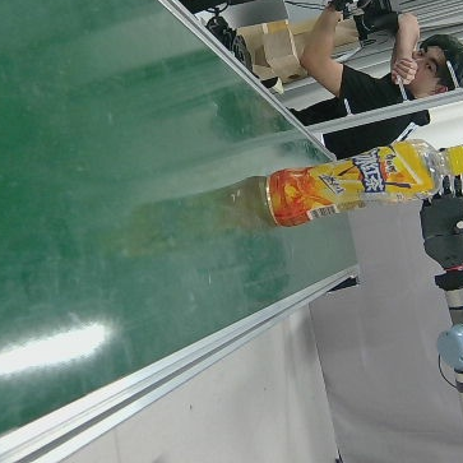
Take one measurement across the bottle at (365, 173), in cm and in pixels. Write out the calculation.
Real size ~ 6.0 cm
Endpoints: (361, 153), (371, 202)
Apparent size = sqrt((371 - 361)**2 + (202 - 153)**2) = 50 px
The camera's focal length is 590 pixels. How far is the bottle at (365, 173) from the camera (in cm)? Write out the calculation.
Depth = focal length * real size / apparent size = 590 * 6.0 / 50 = 70.8 cm
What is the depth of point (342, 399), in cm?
166.0
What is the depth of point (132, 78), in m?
0.365
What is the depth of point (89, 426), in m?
0.241
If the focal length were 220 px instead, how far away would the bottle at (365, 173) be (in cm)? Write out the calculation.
Depth = focal length * real size / apparent size = 220 * 6.0 / 50 = 26.4 cm
